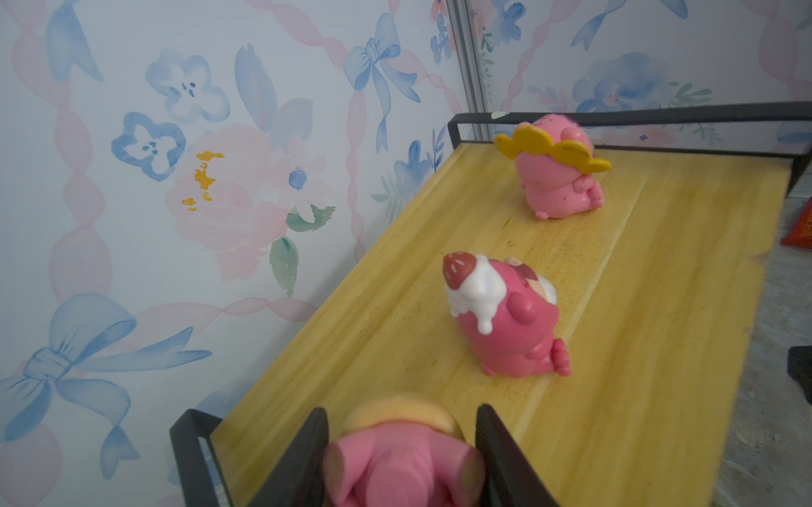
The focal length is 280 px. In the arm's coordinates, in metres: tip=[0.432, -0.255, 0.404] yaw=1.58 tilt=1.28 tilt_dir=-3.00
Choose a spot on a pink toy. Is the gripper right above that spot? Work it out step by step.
Pink toy: pixel (426, 465)
Spot straight below the gripper: (397, 423)
Error right in the image ≈ 0.012 m
Error up in the image ≈ -0.014 m
Image right, in the arm's axes = (cos(yaw), sin(yaw)) = (cos(1.58), sin(1.58)) = (-0.009, 1.000)
Image up, in the arm's axes = (-sin(yaw), cos(yaw)) = (-1.000, -0.009)
Move = error right × image right + error up × image up = 0.012 × (-0.009, 1.000) + (-0.014) × (-1.000, -0.009) = (0.014, 0.012) m
New position = tip + move = (0.432, -0.255) + (0.014, 0.012) = (0.446, -0.243) m
Length of the move = √(0.014² + 0.012²) = 0.018 m
Lined up (within 0.02 m)? 0.018 < 0.02, so yes
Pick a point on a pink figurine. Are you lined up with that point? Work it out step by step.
Pink figurine: pixel (503, 300)
Spot straight below the gripper: (397, 423)
Error right in the image ≈ 0.042 m
Error up in the image ≈ 0.027 m
Image right, in the arm's axes = (cos(yaw), sin(yaw)) = (cos(1.58), sin(1.58)) = (-0.009, 1.000)
Image up, in the arm's axes = (-sin(yaw), cos(yaw)) = (-1.000, -0.009)
Move = error right × image right + error up × image up = 0.042 × (-0.009, 1.000) + 0.027 × (-1.000, -0.009) = (-0.027, 0.042) m
New position = tip + move = (0.432, -0.255) + (-0.027, 0.042) = (0.405, -0.213) m
Length of the move = √((-0.027)² + 0.042²) = 0.050 m
Lined up (within 0.02 m)? 0.050 ≥ 0.02, so no
